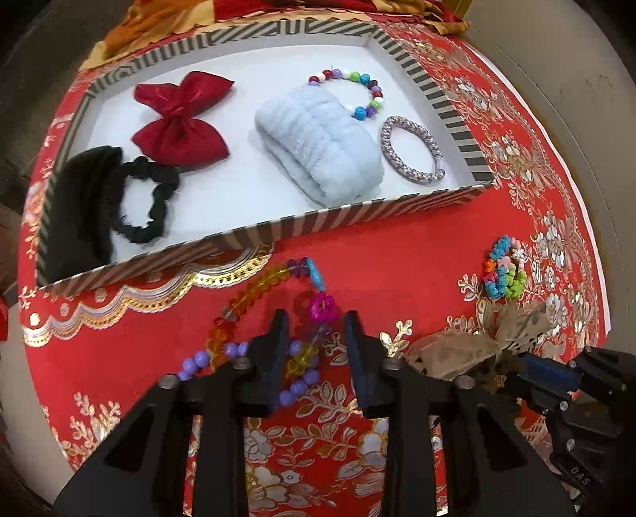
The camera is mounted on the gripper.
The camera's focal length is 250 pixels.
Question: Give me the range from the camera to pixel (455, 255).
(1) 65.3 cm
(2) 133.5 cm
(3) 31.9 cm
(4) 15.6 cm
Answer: (4) 15.6 cm

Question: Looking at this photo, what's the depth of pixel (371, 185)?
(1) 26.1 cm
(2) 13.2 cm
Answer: (2) 13.2 cm

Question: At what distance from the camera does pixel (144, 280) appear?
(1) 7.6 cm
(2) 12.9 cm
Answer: (2) 12.9 cm

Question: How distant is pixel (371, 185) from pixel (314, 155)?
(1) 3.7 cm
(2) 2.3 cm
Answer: (1) 3.7 cm

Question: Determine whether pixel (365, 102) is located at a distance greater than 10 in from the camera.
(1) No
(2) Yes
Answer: (1) No

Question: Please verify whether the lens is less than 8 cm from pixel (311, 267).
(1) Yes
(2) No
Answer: (2) No

